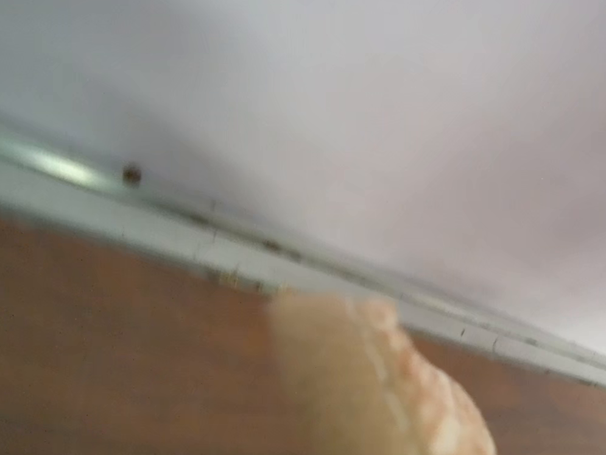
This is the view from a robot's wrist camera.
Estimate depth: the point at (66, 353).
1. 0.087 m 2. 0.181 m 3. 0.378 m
2
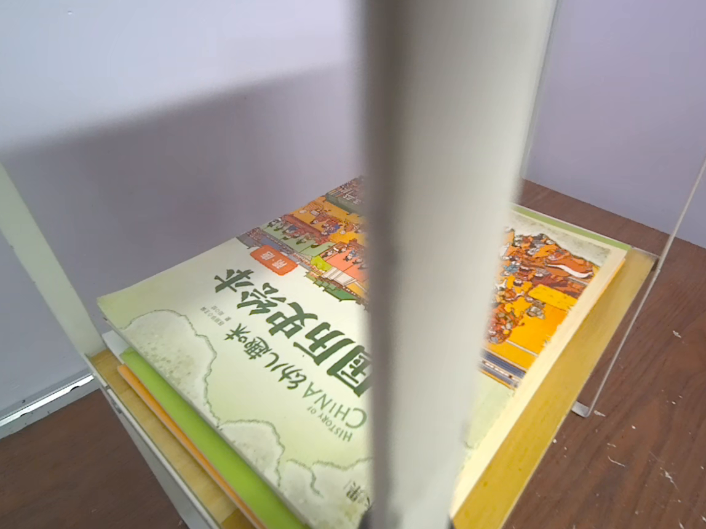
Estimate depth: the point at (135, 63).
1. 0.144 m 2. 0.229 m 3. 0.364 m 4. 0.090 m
3
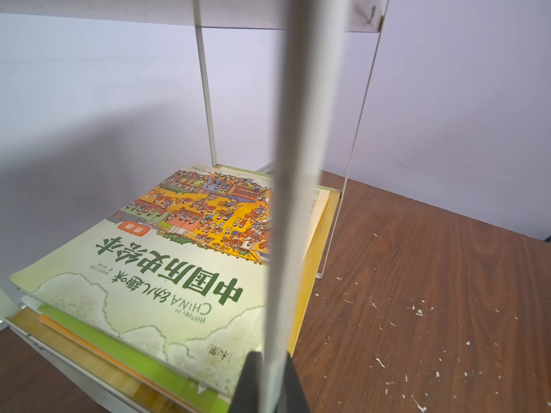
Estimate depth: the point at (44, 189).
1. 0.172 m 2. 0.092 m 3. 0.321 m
3
